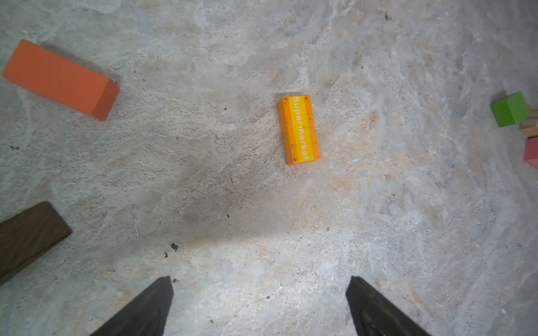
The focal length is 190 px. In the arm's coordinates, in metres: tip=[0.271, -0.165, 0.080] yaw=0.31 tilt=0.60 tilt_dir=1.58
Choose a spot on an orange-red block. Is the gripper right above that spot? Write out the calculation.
Orange-red block: pixel (61, 78)
Where the gripper would land: (240, 249)
Gap right in the picture ≈ -0.134 m
Gap up in the picture ≈ 0.125 m
Picture right, in the arm's axes = (cos(yaw), sin(yaw)) = (cos(0.31), sin(0.31)) = (0.952, 0.305)
Picture up, in the arm's axes = (-sin(yaw), cos(yaw)) = (-0.305, 0.952)
Move = gap right * picture right + gap up * picture up = -0.134 * (0.952, 0.305) + 0.125 * (-0.305, 0.952) = (-0.166, 0.078) m
New position = tip + move = (0.271, -0.165) + (-0.166, 0.078) = (0.105, -0.087) m
Length of the move = sqrt((-0.166)^2 + 0.078^2) = 0.183 m
Lined up (within 0.02 m)? 0.183 >= 0.02, so no
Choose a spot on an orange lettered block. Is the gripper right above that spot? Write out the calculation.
Orange lettered block: pixel (299, 129)
Where the gripper would land: (240, 249)
Gap right in the picture ≈ 0.050 m
Gap up in the picture ≈ 0.101 m
Picture right, in the arm's axes = (cos(yaw), sin(yaw)) = (cos(0.31), sin(0.31)) = (0.952, 0.305)
Picture up, in the arm's axes = (-sin(yaw), cos(yaw)) = (-0.305, 0.952)
Move = gap right * picture right + gap up * picture up = 0.050 * (0.952, 0.305) + 0.101 * (-0.305, 0.952) = (0.017, 0.111) m
New position = tip + move = (0.271, -0.165) + (0.017, 0.111) = (0.288, -0.054) m
Length of the move = sqrt(0.017^2 + 0.111^2) = 0.112 m
Lined up (within 0.02 m)? 0.112 >= 0.02, so no
